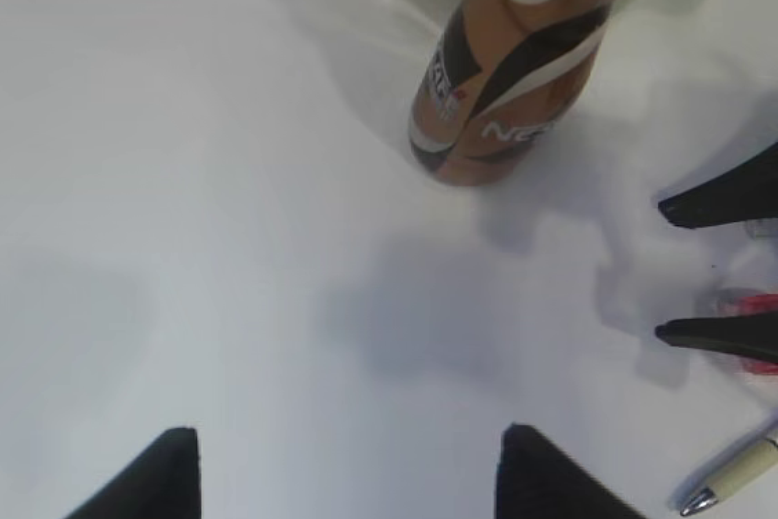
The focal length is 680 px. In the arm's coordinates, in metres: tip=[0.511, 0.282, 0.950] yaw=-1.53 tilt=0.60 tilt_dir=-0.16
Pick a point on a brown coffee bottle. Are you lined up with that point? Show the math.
Brown coffee bottle: at (516, 53)
Going straight down, the gripper lands at: (287, 459)
Gap right in the picture: about 0.068 m
Gap up in the picture: about 0.136 m
Picture right, in the arm's axes = (cos(yaw), sin(yaw)) = (cos(-1.53), sin(-1.53)) = (0.041, -0.999)
Picture up, in the arm's axes = (-sin(yaw), cos(yaw)) = (0.999, 0.041)
Move = gap right * picture right + gap up * picture up = 0.068 * (0.041, -0.999) + 0.136 * (0.999, 0.041) = (0.139, -0.062) m
Goal = tip + move = (0.511, 0.282) + (0.139, -0.062) = (0.650, 0.220) m
Length of the move = sqrt(0.139^2 + (-0.062)^2) = 0.152 m
Lined up (within 0.02 m)? 0.152 >= 0.02, so no
